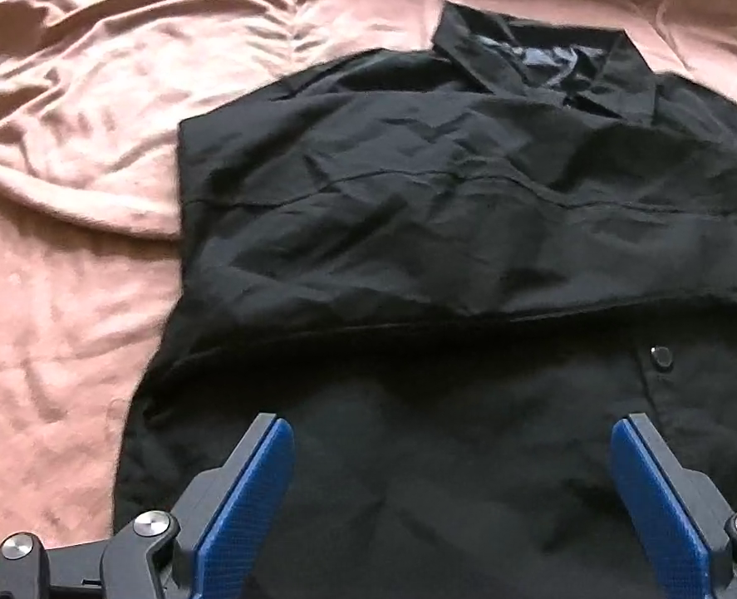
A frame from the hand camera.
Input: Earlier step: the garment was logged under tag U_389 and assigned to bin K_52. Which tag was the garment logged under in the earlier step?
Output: The garment was logged under tag U_389.
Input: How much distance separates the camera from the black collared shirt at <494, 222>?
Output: About 24.6 cm.
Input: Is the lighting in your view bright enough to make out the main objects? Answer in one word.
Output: Yes
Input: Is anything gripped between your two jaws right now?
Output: No, the jaws are open and nothing is gripped between them.
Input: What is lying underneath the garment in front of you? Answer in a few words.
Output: A pinkish, wrinkled fabric
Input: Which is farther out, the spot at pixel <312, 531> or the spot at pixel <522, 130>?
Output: The spot at pixel <522, 130>, it's more distant.
